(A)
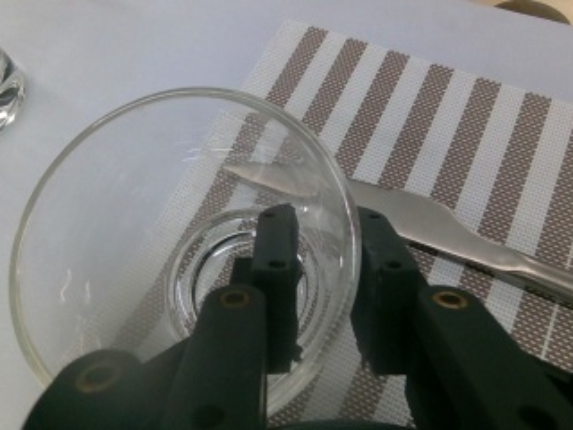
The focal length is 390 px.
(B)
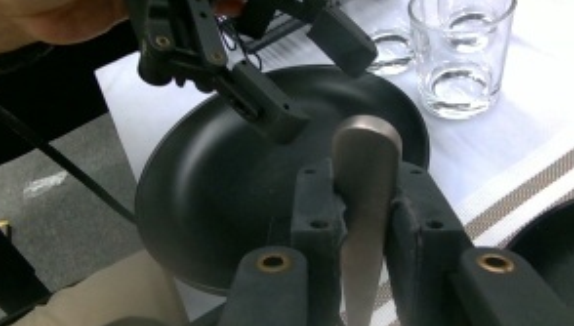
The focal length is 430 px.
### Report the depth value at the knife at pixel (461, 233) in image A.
Approx. 157 millimeters.

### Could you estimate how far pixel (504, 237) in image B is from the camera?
Approx. 250 millimeters.

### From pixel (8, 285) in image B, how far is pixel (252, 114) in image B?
Approx. 509 millimeters.

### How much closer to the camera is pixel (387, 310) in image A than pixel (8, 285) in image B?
469 millimeters.

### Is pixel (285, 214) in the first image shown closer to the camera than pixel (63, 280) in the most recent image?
Yes.

